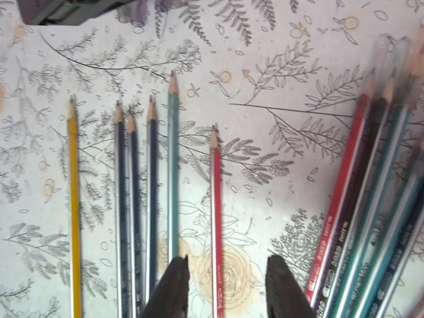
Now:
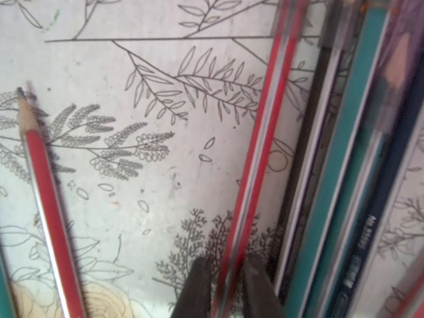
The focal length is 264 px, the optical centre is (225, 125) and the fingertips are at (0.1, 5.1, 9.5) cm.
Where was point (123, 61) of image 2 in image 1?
[270, 119]
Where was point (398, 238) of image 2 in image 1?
out of view
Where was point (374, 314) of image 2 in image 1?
[413, 297]
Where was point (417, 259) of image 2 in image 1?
out of view
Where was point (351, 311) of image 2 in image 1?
[393, 285]
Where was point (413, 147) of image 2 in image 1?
out of view
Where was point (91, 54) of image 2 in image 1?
[253, 113]
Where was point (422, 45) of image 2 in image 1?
out of view
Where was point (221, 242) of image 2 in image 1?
[315, 232]
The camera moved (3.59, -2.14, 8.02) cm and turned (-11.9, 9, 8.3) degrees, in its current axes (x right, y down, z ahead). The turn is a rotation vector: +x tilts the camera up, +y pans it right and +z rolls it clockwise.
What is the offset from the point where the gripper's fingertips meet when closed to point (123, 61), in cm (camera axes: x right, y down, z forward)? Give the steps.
Match in image 1: (270, 119)
Lens distortion: small
Corrected for the turn = (270, 119) rotated by (11.9, -9, -8.3) degrees = (223, 60)
Shift in x = 223 − 123 = 100 px
Pixels from centre = 223 − 225 = -2 px
Depth = (focal length × move right − pixels from centre × move ahead) ÷ shift = (264 × 3.59 − (-2) × 8.02) ÷ 100 = (947.76 − (-16.04)) ÷ 100 = 963.8 ÷ 100 = 9.6 cm
Right of the camera = (x − centre x) × depth ÷ focal length = (123 − 225) × 9.6 ÷ 264 = -3.7 cm
Down from the camera = (y − centre y) × depth ÷ focal length = (61 − 125) × 9.6 ÷ 264 = -2.3 cm
From the fingertips = (right, down, depth) − fingertips = (-3.7, -2.3, 9.6) − (0.1, 5.1, 9.5) = (-3.8, -7.4, 0.1) cm
Between the fingers? no
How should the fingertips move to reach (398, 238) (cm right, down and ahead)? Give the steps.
Match in image 1: out of view, so can't triangulate
Depth ≈ 9.2 cm
Right of the camera ≈ 6.1 cm
Down from the camera ≈ 3.7 cm
From the fingertips = (right, down, depth) − fingertips = (6.1, 3.7, 9.2) − (0.1, 5.1, 9.5) = (6.0, -1.4, -0.3) cm
Between the fingers? no
